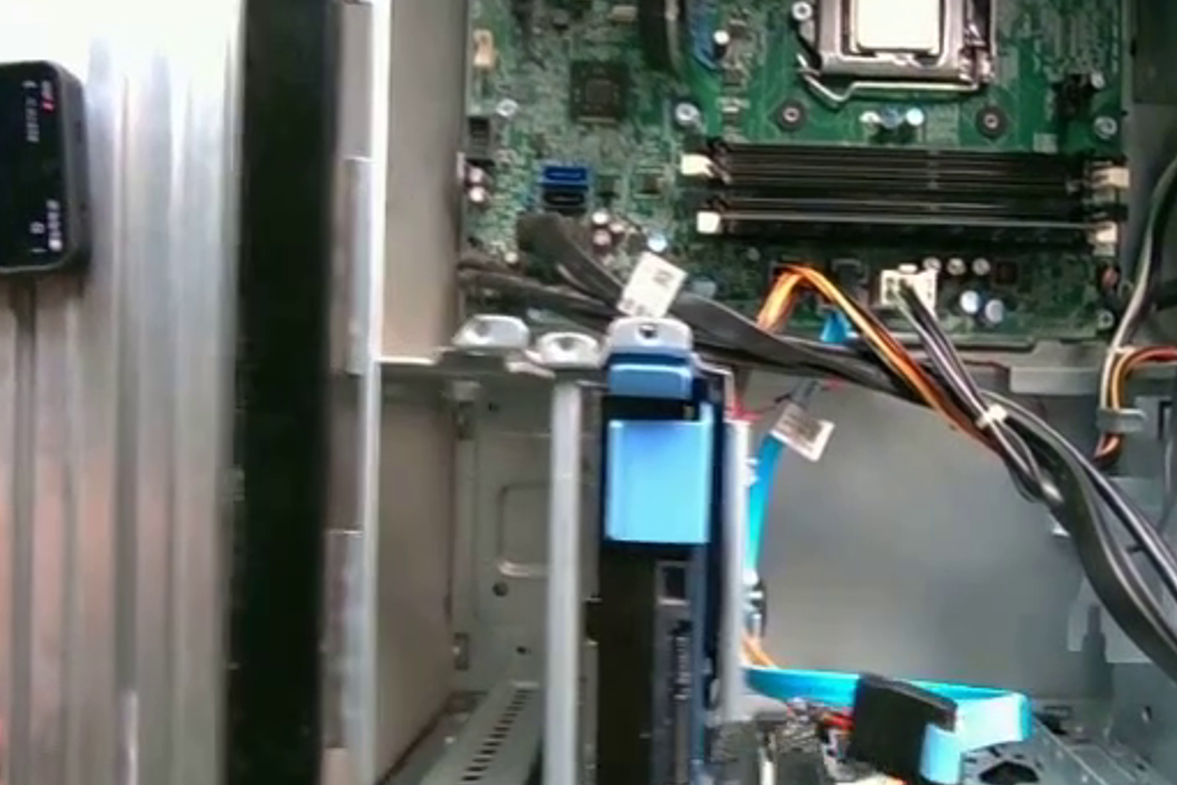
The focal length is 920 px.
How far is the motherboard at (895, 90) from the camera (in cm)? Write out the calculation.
Real size ≈ 24.5 cm
Edges: (470, 87), (1125, 92)
Size in the image = √((1125 - 470)² + (92 - 87)²) = 655 px
Depth = focal length × real size / size in the image = 920 × 24.5 / 655 = 34.4 cm
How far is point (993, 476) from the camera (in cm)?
35.8
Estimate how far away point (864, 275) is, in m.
0.330
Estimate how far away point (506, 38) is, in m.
0.336
